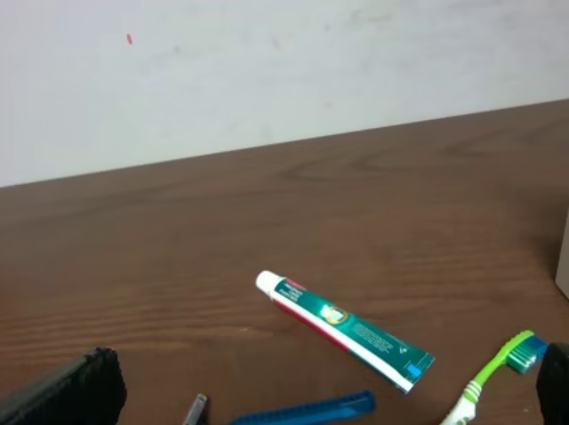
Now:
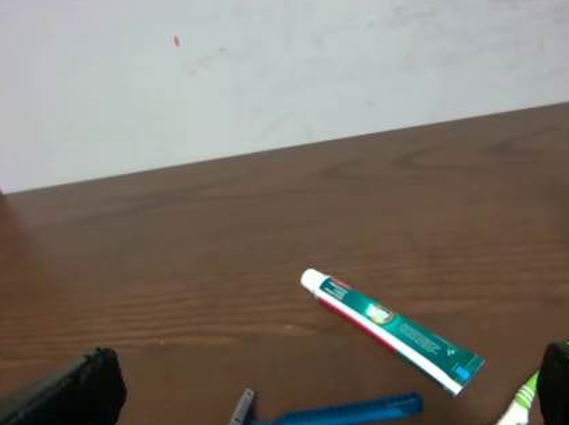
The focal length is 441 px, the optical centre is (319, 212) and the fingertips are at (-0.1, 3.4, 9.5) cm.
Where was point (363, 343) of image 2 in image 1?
[317, 344]
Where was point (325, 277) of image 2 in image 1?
[280, 278]
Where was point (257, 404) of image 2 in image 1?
[210, 408]
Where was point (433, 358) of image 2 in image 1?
[385, 356]
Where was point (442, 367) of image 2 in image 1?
[394, 366]
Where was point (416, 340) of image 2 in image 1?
[370, 340]
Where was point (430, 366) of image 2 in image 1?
[383, 365]
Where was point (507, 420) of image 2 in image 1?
[455, 415]
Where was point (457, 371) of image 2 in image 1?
[409, 369]
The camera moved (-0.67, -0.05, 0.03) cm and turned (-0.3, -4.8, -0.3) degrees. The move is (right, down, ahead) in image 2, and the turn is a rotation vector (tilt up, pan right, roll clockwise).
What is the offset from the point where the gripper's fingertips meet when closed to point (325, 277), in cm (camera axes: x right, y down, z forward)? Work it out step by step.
Same point in image 1: (280, 278)
Lens distortion: small
Without the rotation = (280, 278) rotated by (0.3, 4.8, 0.3) degrees = (317, 275)
Shift in x = 317 - 325 = -8 px, too small to triangulate
Depth ~ 34.5 cm
Right of the camera = (x - centre x) * depth / focal length = (325 - 319) * 34.5 / 441 = 0.5 cm
Down from the camera = (y - centre y) * depth / focal length = (277 - 212) * 34.5 / 441 = 5.1 cm
From the fingertips = (right, down, depth) - fingertips = (0.5, 5.1, 34.5) - (-0.1, 3.4, 9.5) = (0.6, 1.7, 25.0) cm
Would closing now pinch that exact spot? no
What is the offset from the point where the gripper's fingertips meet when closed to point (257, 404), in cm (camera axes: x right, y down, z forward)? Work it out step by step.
Same point in image 1: (210, 408)
Lens distortion: small
Without the rotation = (210, 408) rotated by (0.3, 4.8, 0.3) degrees = (248, 401)
Shift in x = 248 - 257 = -9 px, too small to triangulate
Depth ~ 28.5 cm
Right of the camera = (x - centre x) * depth / focal length = (257 - 319) * 28.5 / 441 = -4.0 cm
Down from the camera = (y - centre y) * depth / focal length = (404 - 212) * 28.5 / 441 = 12.4 cm
From the fingertips = (right, down, depth) - fingertips = (-4.0, 12.4, 28.5) - (-0.1, 3.4, 9.5) = (-3.9, 9.0, 19.0) cm
Would closing now pinch that exact spot? no
